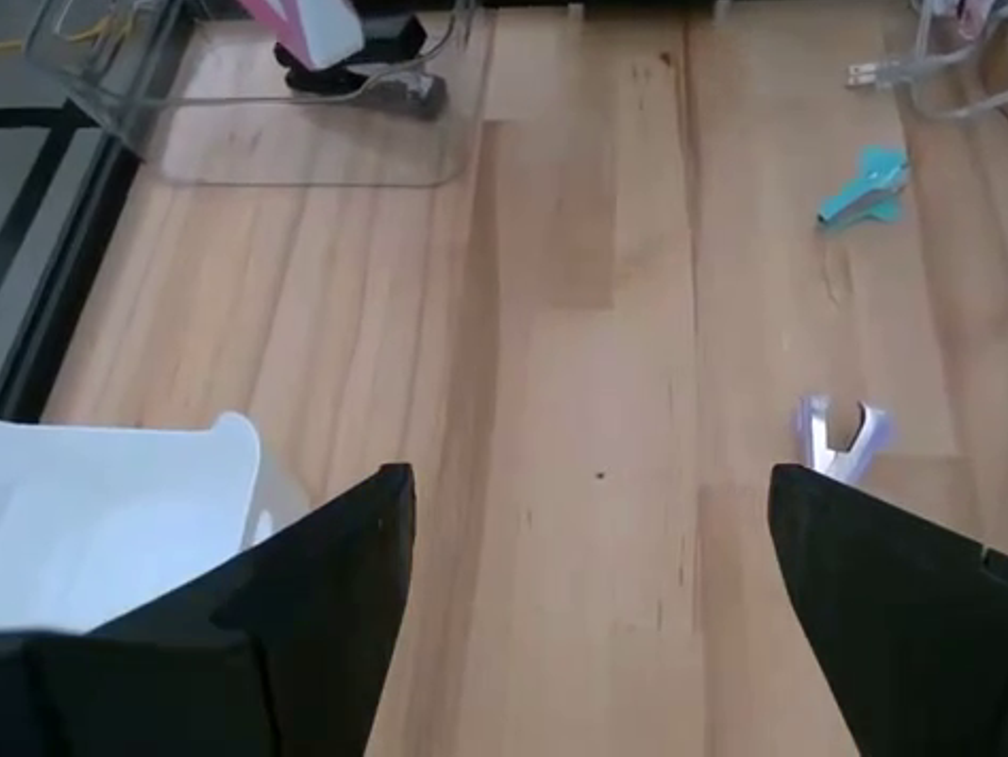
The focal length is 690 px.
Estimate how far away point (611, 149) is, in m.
0.458
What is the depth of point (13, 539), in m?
0.374
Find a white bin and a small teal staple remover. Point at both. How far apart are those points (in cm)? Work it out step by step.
White bin: pixel (71, 519), depth ≈ 37.7 cm
Small teal staple remover: pixel (868, 196), depth ≈ 39.9 cm
Gap in the image plane ≈ 48.7 cm
Depth gap = 39.9 - 37.7 = 2.2 cm
Distance = sqrt(gap in the image plane^2 + depth gap^2) = sqrt(48.7^2 + 2.2^2) = 48.7 cm
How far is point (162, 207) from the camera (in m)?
0.472
